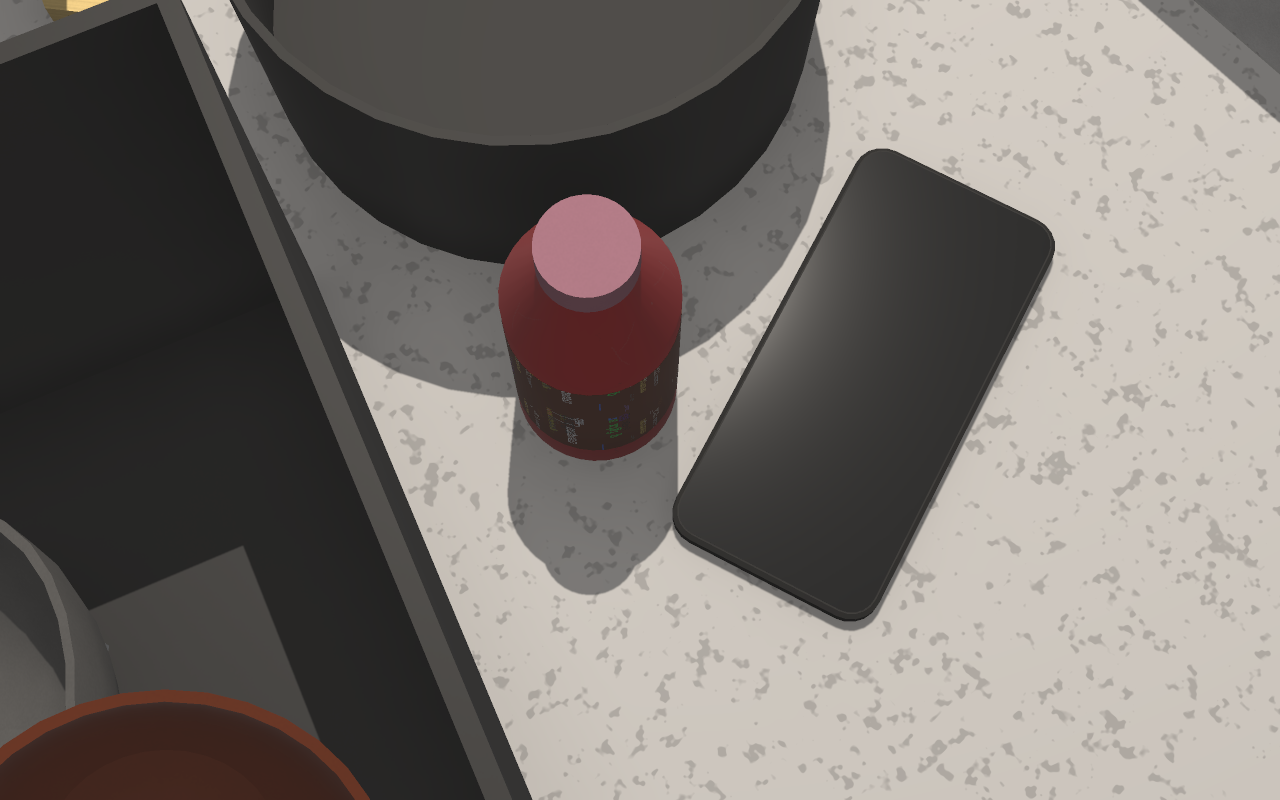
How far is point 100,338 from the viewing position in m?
0.663

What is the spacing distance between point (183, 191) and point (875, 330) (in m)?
0.236

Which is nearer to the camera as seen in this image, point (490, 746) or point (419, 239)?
point (490, 746)

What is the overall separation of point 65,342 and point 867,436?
26.3 cm

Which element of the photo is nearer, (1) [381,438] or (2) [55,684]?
(2) [55,684]

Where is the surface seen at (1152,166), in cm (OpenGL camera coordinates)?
(17.9, 8.2, -71.3)

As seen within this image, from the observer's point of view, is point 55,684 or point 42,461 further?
point 42,461

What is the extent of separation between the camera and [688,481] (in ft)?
2.216

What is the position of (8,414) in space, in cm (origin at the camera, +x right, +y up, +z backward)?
(-21.2, -0.5, -68.7)

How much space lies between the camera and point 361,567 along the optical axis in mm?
673

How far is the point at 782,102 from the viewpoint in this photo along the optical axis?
689 millimetres

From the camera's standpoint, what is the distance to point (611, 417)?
63.3cm

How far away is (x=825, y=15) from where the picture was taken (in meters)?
0.729

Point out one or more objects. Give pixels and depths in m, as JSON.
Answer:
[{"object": "bottle", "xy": [592, 328], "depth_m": 0.576}]

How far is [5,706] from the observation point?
2.028 feet

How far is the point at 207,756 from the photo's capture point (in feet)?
1.678

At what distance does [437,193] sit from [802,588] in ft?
0.569

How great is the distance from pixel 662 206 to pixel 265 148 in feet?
0.481
